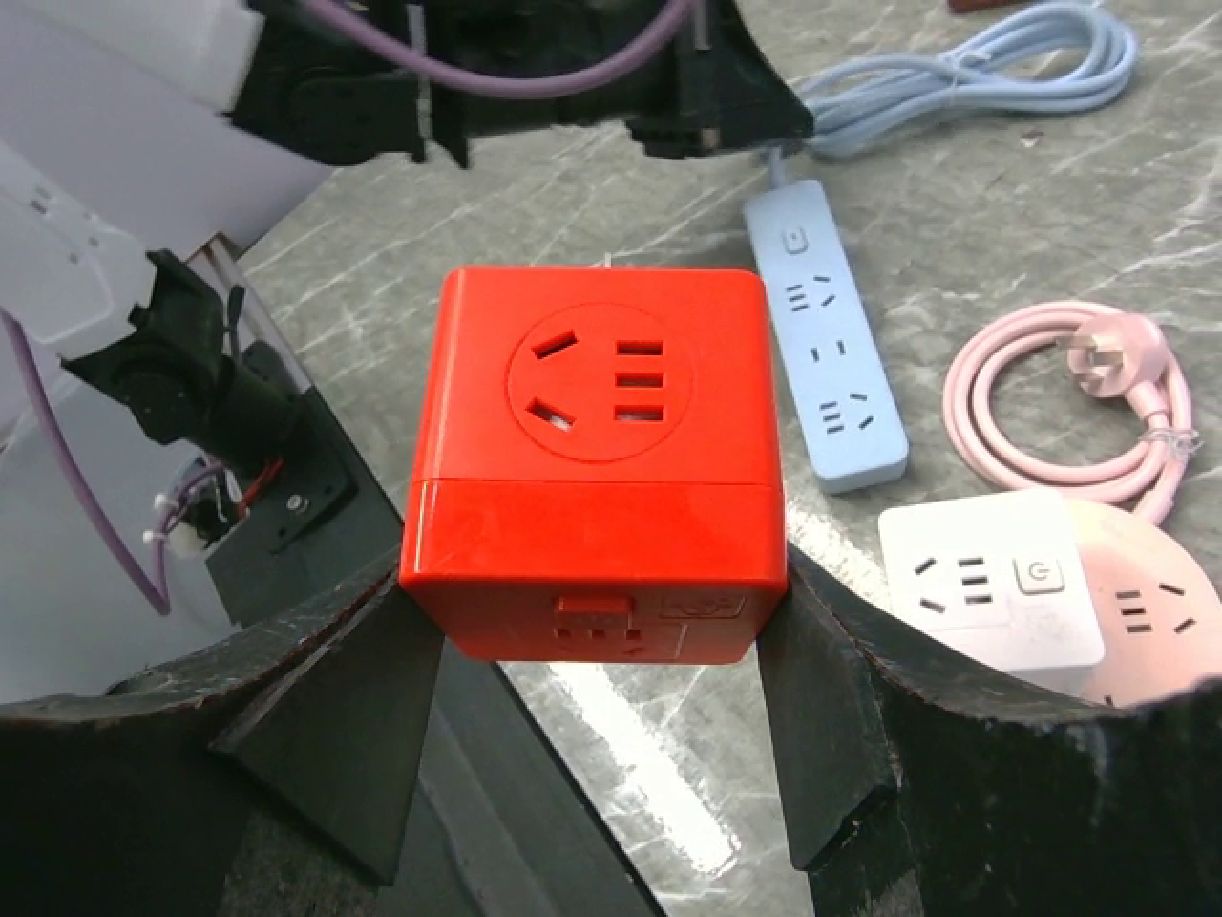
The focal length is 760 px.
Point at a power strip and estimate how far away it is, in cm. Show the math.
Location: (850, 421)
Edge pixels: (782, 351), (867, 324)
Size in pixels = √((867 - 782)² + (351 - 324)²) = 89 px
Physical size ≈ 4.4 cm
Distance = focal length × physical size / size in pixels = 760 × 4.4 / 89 = 37.6 cm
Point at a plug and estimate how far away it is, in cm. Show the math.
Location: (1117, 354)
Edge pixels: (1116, 396), (1122, 312)
Size in pixels = √((1122 - 1116)² + (396 - 312)²) = 84 px
Physical size ≈ 3.7 cm
Distance = focal length × physical size / size in pixels = 760 × 3.7 / 84 = 33.5 cm
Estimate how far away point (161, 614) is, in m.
0.501
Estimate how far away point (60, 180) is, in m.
0.622
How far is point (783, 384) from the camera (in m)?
0.406
